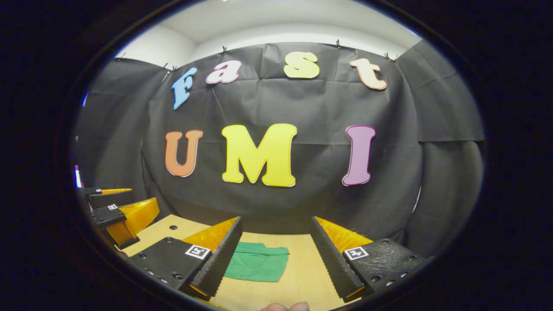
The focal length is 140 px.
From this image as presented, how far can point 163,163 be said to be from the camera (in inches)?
25.97

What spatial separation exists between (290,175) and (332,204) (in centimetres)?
26.9

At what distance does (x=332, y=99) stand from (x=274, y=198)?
23.32 inches

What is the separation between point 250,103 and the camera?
61.1 cm

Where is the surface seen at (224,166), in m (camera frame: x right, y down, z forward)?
(-0.253, 0.040, 0.626)

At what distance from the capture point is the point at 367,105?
1.777ft

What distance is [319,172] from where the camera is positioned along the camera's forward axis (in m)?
0.572

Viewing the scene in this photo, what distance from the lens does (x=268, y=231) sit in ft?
2.152

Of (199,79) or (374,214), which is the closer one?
(374,214)

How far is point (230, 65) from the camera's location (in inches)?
24.49

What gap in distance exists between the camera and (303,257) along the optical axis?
18.19 inches

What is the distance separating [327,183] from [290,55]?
839 millimetres

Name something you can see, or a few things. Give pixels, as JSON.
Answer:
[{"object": "shirt", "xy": [257, 264]}]

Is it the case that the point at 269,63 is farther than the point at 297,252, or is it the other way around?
the point at 269,63

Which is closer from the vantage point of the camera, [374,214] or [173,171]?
[374,214]

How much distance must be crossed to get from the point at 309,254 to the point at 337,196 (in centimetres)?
34.1

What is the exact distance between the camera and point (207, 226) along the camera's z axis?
660 millimetres

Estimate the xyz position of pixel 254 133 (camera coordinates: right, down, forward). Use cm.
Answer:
(-10.3, -12.9, 60.8)
